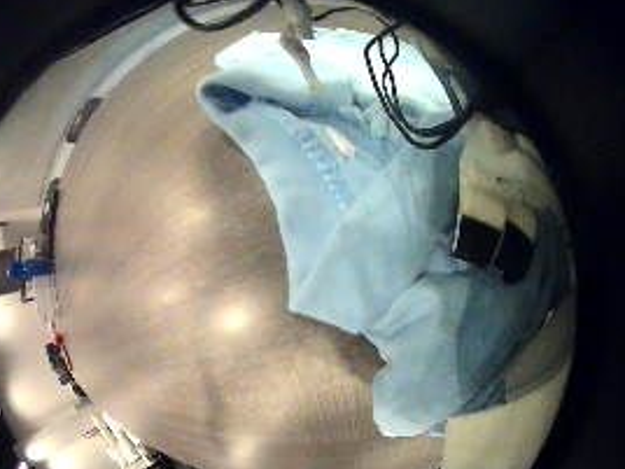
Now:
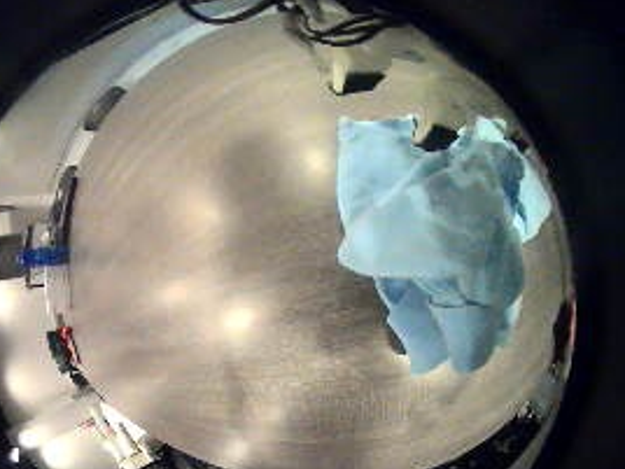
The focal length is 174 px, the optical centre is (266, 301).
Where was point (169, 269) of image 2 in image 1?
[113, 264]
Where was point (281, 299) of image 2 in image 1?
[188, 278]
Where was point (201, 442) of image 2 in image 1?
[165, 437]
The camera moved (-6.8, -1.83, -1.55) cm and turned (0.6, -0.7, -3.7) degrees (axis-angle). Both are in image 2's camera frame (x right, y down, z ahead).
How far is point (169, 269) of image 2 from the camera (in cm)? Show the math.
Same point in image 1: (113, 264)
Lens distortion: too large to triangulate
Depth by eye ~ 18.4 cm
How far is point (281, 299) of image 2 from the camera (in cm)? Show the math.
Same point in image 1: (188, 278)
Lens distortion: small
Corrected for the turn = (188, 278) rotated by (-0.6, 0.7, 3.7) degrees = (192, 275)
Shift in x = 192 - 281 = -89 px
Pixels from centre = 192 - 266 = -74 px
Depth = (focal length * move right - pixels from centre * move ahead) / shift = (174 * (-6.8) - (-74) * (-1.55)) / (-89) = (-1183.2 - 114.7) / (-89) = -1297.9 / (-89) = 14.6 cm
